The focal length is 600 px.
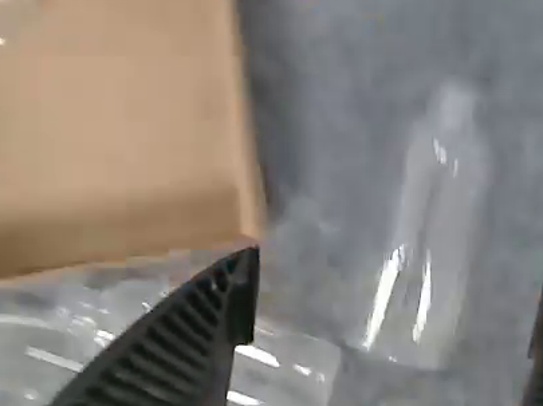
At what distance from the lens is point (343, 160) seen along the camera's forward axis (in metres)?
0.257

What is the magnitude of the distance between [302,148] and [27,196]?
12.3 cm

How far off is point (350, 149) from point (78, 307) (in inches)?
5.26

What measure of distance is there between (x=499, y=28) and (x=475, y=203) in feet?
0.250

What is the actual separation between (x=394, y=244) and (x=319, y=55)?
8.8cm

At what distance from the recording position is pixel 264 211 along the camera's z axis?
0.260 m

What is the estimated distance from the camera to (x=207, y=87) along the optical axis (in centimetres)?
26.7

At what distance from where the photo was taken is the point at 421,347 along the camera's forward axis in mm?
254

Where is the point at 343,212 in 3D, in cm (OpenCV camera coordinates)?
(3.1, 0.4, 25.7)

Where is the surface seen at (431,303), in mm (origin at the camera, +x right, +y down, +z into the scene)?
(67, 43, 253)

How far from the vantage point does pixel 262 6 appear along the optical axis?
26.4 cm

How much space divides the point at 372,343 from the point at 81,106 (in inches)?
6.45

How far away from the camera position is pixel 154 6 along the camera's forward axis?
0.271m

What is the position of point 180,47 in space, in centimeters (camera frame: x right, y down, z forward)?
(-4.0, -6.9, 26.9)

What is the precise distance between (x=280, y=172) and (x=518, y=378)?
0.433 ft

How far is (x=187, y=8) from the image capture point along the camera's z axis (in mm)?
269

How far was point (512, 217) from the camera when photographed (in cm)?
24.9

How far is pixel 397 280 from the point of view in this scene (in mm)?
255
